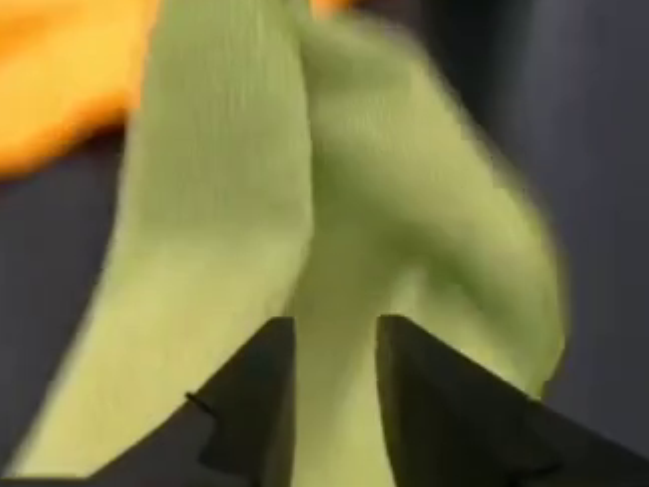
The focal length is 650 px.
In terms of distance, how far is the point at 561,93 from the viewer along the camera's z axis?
283mm

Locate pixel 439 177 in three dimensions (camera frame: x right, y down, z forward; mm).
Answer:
(34, -20, 196)

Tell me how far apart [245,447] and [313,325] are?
0.138m

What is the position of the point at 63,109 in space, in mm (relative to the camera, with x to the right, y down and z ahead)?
(-131, -67, 313)

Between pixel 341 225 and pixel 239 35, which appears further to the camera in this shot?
pixel 341 225

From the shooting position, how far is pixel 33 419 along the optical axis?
216 mm

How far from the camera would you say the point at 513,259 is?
198 mm

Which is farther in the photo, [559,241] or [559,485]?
[559,241]

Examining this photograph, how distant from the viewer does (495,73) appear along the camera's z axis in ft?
0.980

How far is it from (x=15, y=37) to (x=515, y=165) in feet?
0.937

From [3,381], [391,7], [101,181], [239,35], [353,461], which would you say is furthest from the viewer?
[391,7]

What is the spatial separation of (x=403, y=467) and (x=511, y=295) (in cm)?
11.7

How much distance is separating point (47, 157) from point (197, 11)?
18.9cm

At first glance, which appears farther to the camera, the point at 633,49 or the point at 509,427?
the point at 633,49

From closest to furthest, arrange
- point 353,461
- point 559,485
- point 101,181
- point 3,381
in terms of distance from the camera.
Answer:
1. point 559,485
2. point 353,461
3. point 3,381
4. point 101,181

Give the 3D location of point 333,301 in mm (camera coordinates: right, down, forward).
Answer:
(2, 18, 203)

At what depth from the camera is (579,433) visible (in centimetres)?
6.9

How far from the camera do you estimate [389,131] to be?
19.3cm

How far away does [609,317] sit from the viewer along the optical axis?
0.703 feet

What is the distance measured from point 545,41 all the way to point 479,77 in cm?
3.8

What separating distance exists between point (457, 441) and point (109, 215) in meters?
0.232

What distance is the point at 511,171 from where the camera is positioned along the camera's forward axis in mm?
260

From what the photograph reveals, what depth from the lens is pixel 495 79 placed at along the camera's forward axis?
296 millimetres
